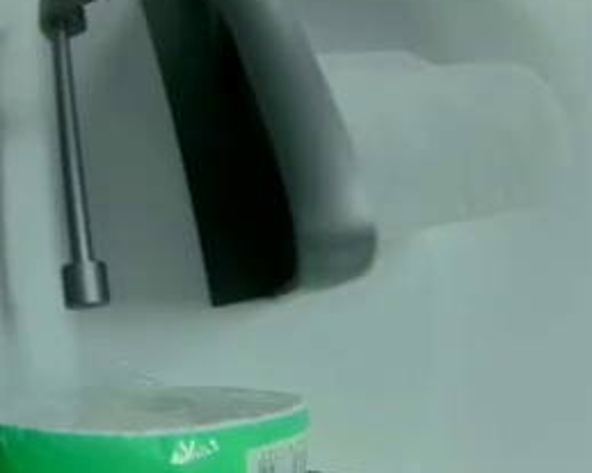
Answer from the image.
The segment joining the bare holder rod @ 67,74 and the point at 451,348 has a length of 22.9 centimeters.
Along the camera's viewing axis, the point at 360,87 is 22.6 centimeters out.
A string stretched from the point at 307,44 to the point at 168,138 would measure 11.8 centimeters.
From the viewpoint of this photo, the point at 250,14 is 10.8 centimeters away.
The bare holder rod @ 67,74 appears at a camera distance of 11.7 centimeters.
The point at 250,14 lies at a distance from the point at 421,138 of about 14.5 centimeters.
